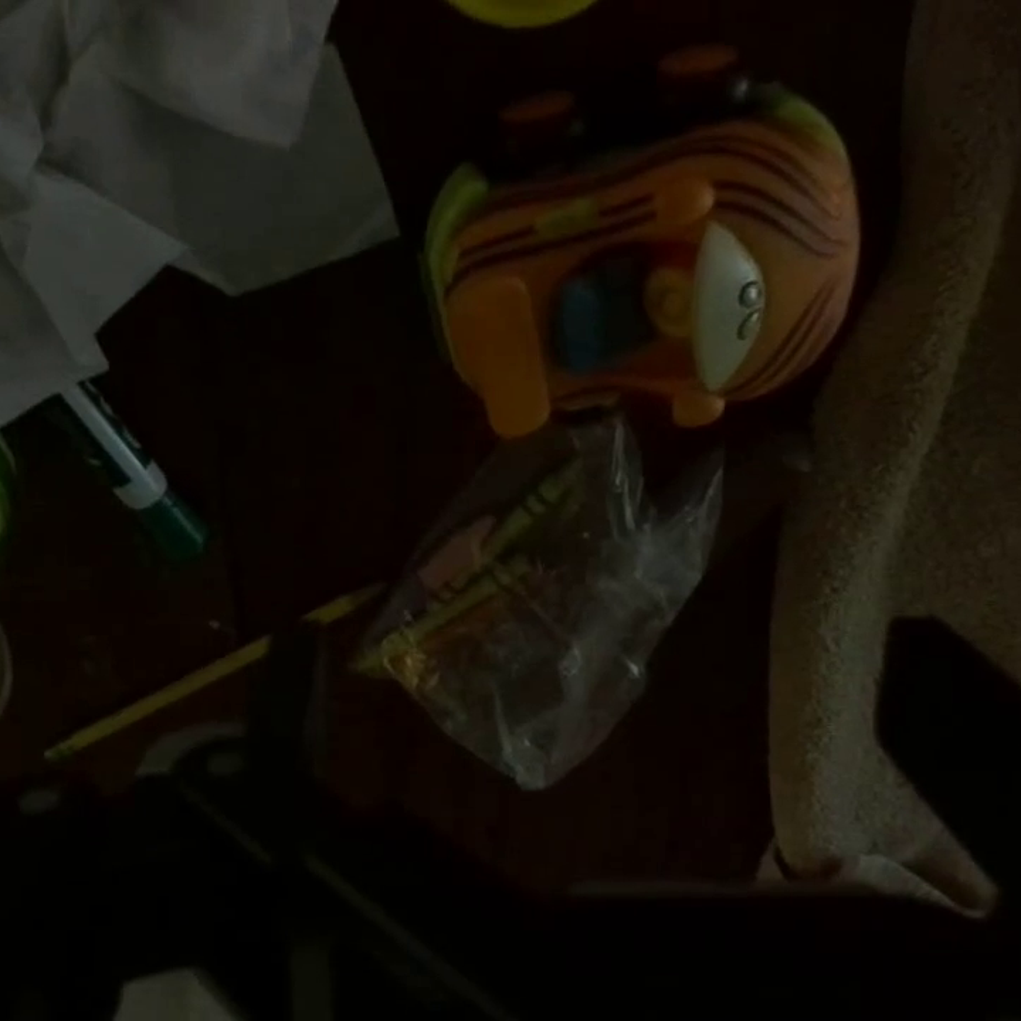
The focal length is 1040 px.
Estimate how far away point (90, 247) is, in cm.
28.0
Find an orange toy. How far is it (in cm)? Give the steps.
Position in the image: (643, 274)
Edge pixels: (455, 365), (845, 158)
Size in the image = √((845 − 455)² + (365 − 158)²) = 442 px
Real size ≈ 11.4 cm
Distance from the camera = focal length × real size ÷ size in the image = 1040 × 11.4 ÷ 442 = 26.8 cm
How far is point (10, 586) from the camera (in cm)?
38.9
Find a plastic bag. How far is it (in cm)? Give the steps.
Position in the image: (536, 600)
Edge pixels: (453, 504), (654, 645)
Size in the image = √((654 − 453)² + (645 − 504)²) = 246 px
Real size ≈ 8.6 cm
Distance from the camera = focal length × real size ÷ size in the image = 1040 × 8.6 ÷ 246 = 36.4 cm
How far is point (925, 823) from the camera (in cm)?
49.2
